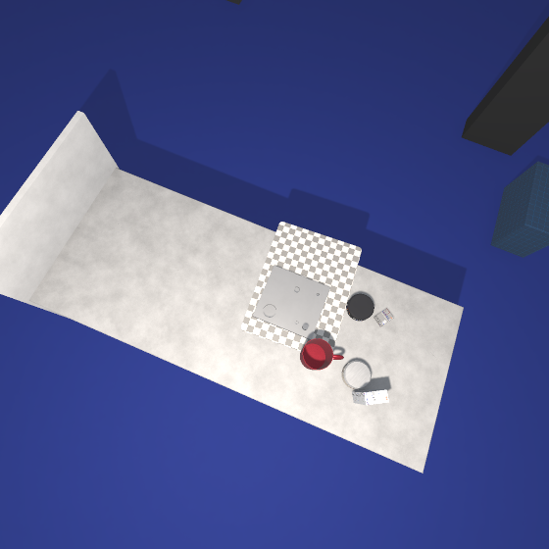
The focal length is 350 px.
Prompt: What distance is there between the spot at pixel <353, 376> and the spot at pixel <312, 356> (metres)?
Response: approx. 0.137m

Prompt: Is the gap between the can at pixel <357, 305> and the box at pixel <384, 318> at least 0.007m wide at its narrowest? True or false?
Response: true

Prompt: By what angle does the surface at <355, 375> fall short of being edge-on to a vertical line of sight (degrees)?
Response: approx. 90°

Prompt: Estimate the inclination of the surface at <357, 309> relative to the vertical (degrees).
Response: approx. 89°

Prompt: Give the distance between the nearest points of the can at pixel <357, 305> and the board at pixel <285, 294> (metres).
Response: approx. 0.069m

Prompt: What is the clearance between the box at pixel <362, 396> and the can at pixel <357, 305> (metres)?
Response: approx. 0.211m

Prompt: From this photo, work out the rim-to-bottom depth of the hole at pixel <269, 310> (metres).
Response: approx. 0.009m

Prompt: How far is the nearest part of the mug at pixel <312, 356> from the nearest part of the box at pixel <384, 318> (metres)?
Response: approx. 0.178m

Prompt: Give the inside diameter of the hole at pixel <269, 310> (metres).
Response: approx. 0.044m

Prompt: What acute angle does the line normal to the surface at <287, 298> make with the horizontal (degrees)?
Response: approx. 90°

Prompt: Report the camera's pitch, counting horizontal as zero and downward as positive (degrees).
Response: approx. 72°

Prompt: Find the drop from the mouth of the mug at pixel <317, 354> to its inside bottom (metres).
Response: approx. 0.093m

